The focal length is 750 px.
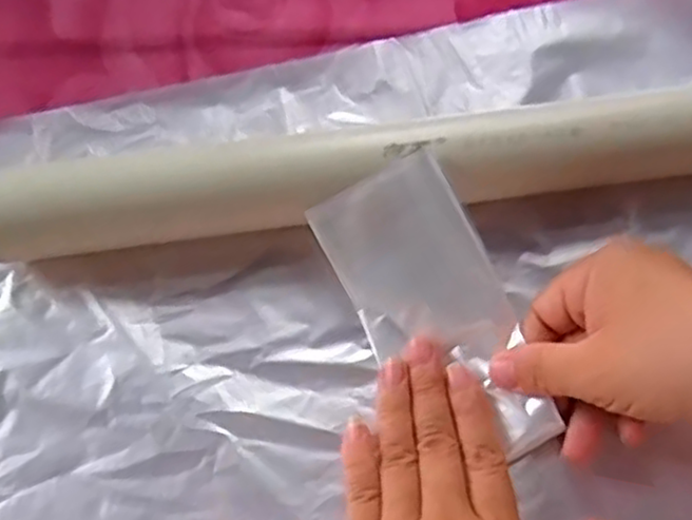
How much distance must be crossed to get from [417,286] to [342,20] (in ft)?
0.487

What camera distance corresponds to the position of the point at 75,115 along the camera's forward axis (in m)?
0.362

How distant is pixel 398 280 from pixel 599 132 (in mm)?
104

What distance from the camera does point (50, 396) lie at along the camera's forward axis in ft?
1.032

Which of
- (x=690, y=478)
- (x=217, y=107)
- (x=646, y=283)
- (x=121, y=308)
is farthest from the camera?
(x=217, y=107)

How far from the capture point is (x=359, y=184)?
308mm

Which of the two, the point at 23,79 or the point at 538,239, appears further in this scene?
the point at 23,79

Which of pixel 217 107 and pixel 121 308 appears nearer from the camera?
pixel 121 308

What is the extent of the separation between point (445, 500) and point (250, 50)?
232mm

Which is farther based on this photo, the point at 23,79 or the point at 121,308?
the point at 23,79

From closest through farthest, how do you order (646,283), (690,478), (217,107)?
(646,283) < (690,478) < (217,107)

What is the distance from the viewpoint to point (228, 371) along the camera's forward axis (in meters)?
0.318

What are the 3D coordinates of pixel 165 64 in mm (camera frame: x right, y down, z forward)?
(-88, -95, 373)

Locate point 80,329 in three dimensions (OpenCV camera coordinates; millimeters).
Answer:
(-112, 30, 323)

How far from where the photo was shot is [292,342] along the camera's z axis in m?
0.324

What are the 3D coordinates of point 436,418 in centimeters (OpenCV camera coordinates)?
(3.6, 6.4, 29.8)

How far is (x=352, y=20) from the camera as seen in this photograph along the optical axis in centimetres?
37.5

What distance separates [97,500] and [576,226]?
0.765ft

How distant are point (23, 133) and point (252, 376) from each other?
159 mm

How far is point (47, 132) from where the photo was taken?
0.358 m

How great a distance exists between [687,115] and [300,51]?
0.182 m

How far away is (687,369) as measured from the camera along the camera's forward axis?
0.234 metres

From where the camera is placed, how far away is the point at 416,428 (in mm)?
297
